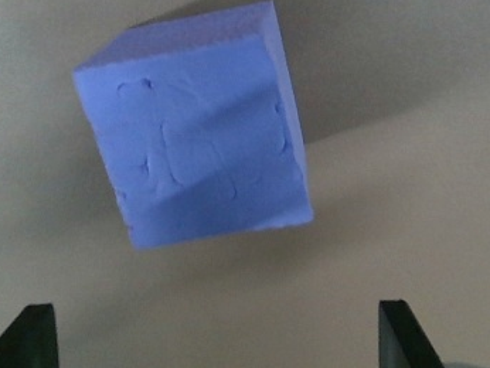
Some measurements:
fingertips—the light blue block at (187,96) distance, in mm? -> My estimate: 67mm.
